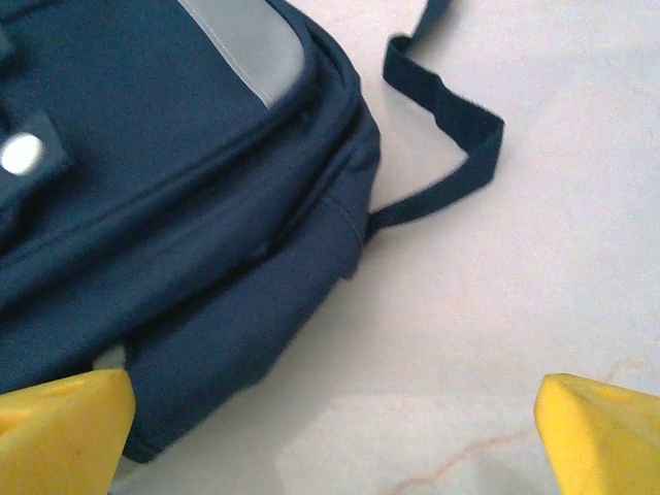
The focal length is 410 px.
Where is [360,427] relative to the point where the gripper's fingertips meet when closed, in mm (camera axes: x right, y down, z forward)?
(10, 27, 42)

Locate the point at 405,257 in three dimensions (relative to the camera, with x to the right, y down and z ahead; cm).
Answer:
(3.3, 0.4, 17.0)

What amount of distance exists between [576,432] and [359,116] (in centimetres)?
12.1

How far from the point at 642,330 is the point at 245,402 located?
0.143 metres

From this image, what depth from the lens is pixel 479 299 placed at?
156 millimetres

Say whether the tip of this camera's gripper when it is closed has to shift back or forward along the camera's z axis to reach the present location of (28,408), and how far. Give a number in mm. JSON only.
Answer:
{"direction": "back", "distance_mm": 22}

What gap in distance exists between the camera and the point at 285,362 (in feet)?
0.498

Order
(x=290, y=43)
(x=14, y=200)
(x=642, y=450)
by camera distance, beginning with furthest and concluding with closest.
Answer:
(x=290, y=43), (x=14, y=200), (x=642, y=450)

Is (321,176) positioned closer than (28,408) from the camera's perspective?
No

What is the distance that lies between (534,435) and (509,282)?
56 millimetres

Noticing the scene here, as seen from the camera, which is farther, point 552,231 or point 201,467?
point 552,231

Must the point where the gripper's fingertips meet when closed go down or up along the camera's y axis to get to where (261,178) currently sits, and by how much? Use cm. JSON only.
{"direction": "up", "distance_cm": 5.6}

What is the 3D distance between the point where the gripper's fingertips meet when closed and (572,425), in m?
0.050

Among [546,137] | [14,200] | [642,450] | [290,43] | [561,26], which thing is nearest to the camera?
[642,450]

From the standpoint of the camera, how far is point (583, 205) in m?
0.173

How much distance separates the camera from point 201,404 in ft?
0.374

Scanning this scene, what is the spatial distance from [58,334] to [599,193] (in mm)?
210

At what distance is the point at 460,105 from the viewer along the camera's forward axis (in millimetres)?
197

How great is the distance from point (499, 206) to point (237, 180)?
11.5 cm

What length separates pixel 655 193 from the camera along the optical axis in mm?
172

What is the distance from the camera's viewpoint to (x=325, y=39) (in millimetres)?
170

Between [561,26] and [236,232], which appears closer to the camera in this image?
[236,232]

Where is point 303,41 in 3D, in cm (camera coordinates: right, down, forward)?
(-1.0, -8.2, 16.0)

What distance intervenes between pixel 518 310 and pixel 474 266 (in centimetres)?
2.4

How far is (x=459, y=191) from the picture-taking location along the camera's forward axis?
0.594ft

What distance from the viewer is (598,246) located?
161mm

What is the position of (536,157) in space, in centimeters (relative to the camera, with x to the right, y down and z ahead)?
(9.9, -4.3, 19.2)
